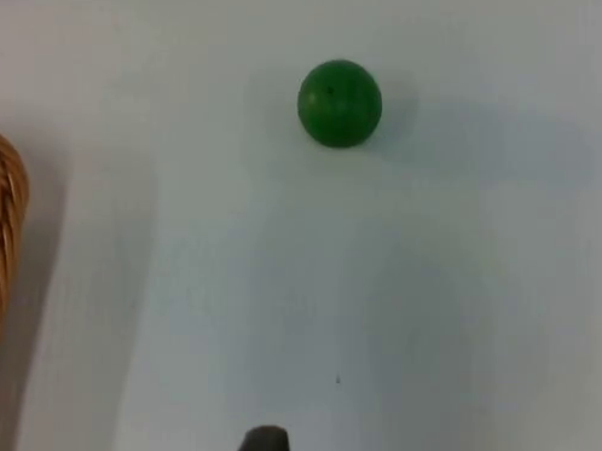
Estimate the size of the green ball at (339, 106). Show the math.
Actual size ≈ 4.4 cm
Edge pixels: (339, 59), (339, 148)
Size in pixels = 148 - 59 = 89 px
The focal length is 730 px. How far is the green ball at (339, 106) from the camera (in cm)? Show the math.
Depth = focal length * actual size / size in pixels = 730 * 4.4 / 89 = 36.1 cm
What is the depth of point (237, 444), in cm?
36.0
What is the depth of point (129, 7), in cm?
42.7
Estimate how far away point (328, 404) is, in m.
0.364
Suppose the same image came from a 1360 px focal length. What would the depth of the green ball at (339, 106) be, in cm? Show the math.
Depth = focal length * actual size / size in pixels = 1360 * 4.4 / 89 = 67.2 cm
